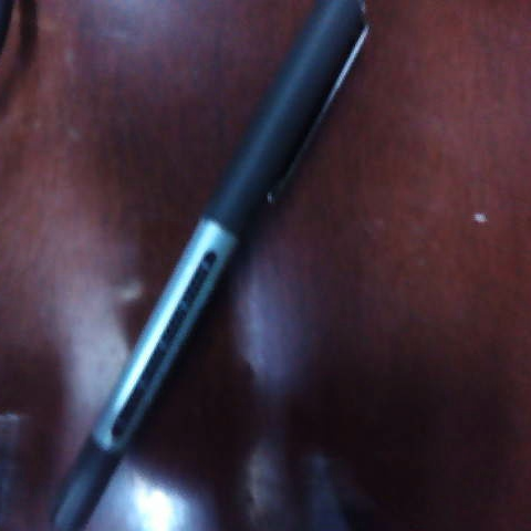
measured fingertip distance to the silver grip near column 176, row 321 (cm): 3
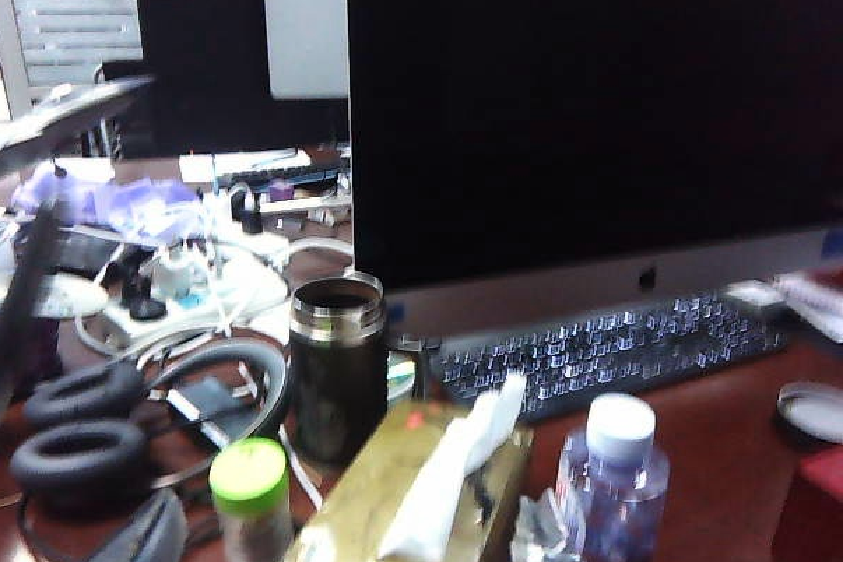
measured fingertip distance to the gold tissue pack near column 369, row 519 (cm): 30
